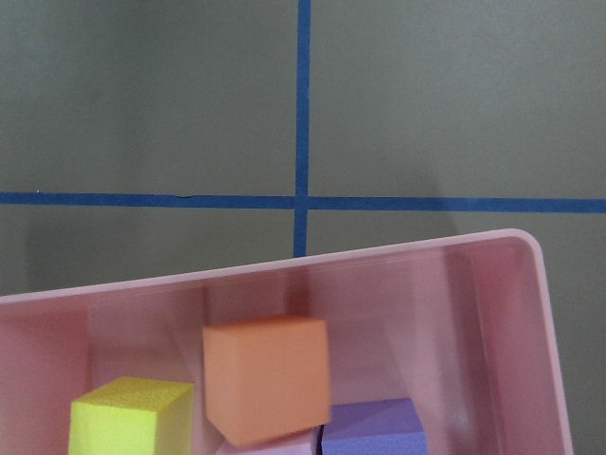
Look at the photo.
1. does the camera sit more than 200 mm from the spot at pixel column 332, row 393
A. Yes
B. No
A.
2. The spot at pixel column 248, row 372 and the spot at pixel column 519, row 172: which one is nearer to the camera?
A. the spot at pixel column 519, row 172
B. the spot at pixel column 248, row 372
B.
3. Guess how far the spot at pixel column 228, row 149 is from the lens.
A. 699 mm
B. 351 mm
B.
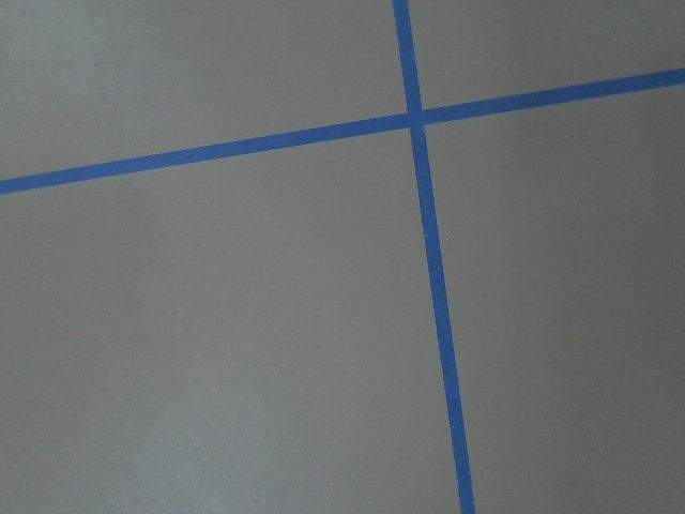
4. does the camera sit more than 160 mm from the spot at pixel column 230, row 436
A. Yes
B. No
A.
5. Guess how far the spot at pixel column 629, row 235 is from the lens.
A. 145 mm
B. 218 mm
C. 329 mm
C.
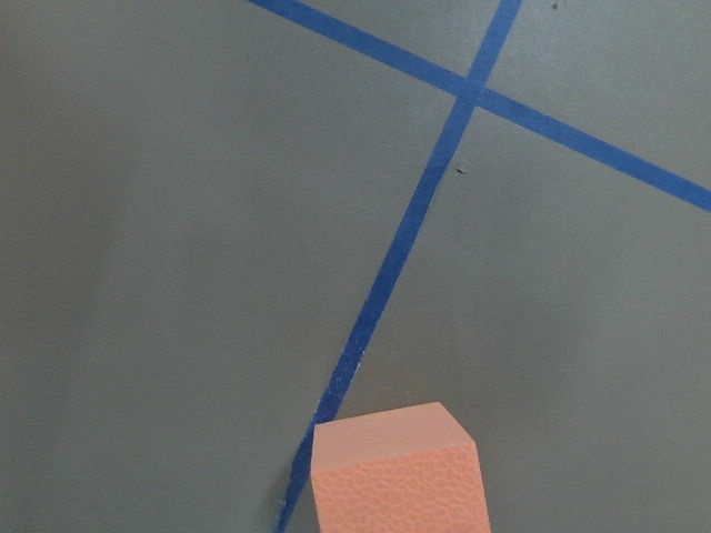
6. does the camera sit more than 400 mm from the spot at pixel column 627, row 83
A. No
B. Yes
A.
7. Guess how far the spot at pixel column 276, row 128 is from the lens.
A. 493 mm
B. 247 mm
C. 984 mm
D. 124 mm
B.
